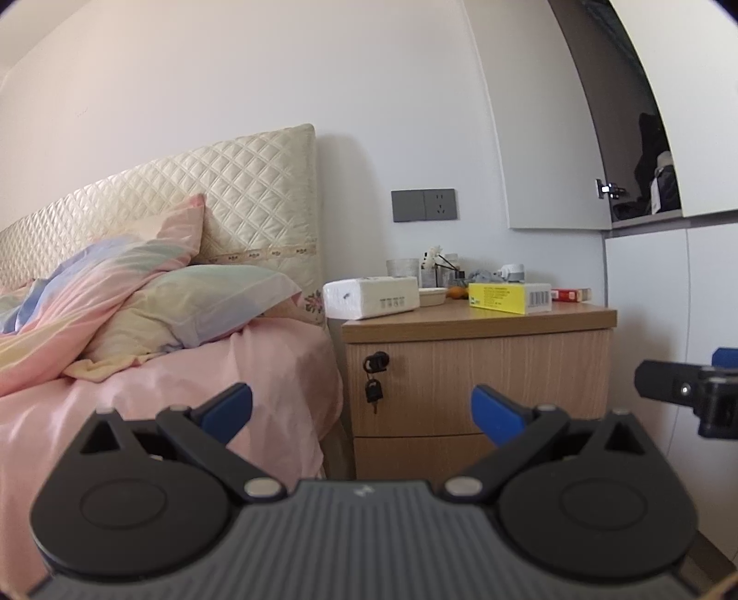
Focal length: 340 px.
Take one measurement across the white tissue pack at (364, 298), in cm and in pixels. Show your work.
Real size ≈ 16.1 cm
Endpoints: (323, 302), (418, 293)
Apparent size = √((418 − 323)² + (302 − 293)²) = 95 px
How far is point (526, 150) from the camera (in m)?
0.822
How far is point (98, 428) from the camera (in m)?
0.068
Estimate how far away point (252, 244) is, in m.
0.771
